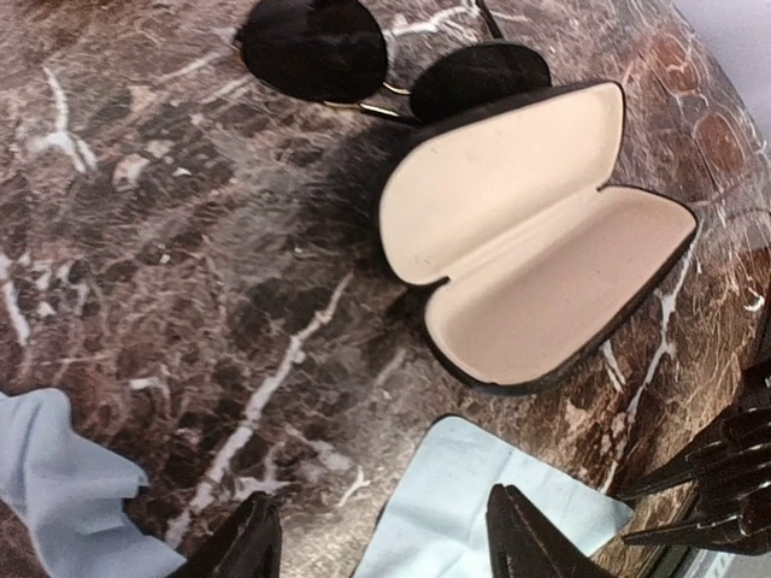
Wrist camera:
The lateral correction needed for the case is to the right.
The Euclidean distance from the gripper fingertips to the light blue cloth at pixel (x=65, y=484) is 100 mm.
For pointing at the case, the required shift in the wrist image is up.
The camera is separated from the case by 171 mm.
